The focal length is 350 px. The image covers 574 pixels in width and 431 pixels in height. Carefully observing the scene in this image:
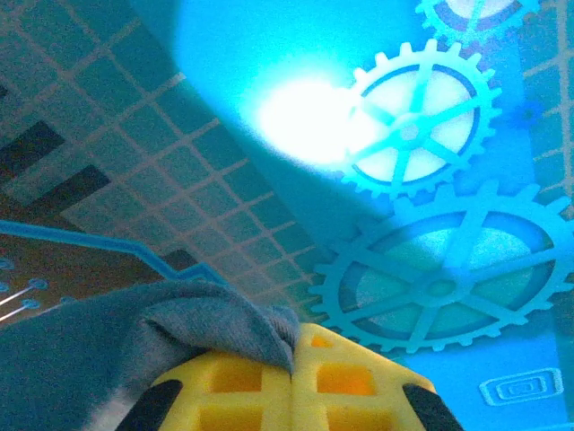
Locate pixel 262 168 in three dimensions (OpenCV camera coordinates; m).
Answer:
(-0.019, -0.037, 0.276)

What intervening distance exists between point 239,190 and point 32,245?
21.1 cm

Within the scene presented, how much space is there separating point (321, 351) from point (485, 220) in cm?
29.7

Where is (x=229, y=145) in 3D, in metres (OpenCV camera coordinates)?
(-0.043, -0.052, 0.262)

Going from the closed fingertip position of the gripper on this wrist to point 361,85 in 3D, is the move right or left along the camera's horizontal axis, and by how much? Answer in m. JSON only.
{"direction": "right", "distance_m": 0.049}

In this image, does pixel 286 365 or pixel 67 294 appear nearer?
pixel 286 365

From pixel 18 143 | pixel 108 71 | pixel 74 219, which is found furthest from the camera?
pixel 74 219

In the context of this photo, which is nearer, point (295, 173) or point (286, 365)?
point (286, 365)

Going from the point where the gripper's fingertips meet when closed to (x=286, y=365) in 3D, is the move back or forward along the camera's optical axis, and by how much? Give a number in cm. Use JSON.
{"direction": "back", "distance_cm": 2.6}

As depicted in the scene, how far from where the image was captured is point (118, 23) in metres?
0.206

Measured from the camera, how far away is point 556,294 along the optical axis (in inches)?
15.24

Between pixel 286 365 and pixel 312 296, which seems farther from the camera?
pixel 312 296

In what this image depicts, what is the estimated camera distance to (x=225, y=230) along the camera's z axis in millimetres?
319

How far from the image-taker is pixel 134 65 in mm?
222

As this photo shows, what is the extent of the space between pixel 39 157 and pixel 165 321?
262 millimetres

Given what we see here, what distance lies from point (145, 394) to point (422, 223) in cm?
29.7

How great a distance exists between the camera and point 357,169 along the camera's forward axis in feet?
0.907

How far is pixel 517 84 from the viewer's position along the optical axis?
0.232m

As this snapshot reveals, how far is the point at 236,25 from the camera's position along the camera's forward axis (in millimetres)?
207

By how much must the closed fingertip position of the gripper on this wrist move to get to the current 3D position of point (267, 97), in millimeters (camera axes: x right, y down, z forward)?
(-14, -114, 144)

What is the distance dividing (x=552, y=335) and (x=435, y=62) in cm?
41.7

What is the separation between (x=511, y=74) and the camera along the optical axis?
0.746 ft

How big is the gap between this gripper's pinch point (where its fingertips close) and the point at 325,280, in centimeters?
28.2

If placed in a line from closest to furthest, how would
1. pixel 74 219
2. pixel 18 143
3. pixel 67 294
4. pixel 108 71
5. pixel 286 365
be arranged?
1. pixel 286 365
2. pixel 108 71
3. pixel 18 143
4. pixel 74 219
5. pixel 67 294

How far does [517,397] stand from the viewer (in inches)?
22.36

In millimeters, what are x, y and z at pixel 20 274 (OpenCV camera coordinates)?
(-274, 61, 354)

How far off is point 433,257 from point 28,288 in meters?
0.426
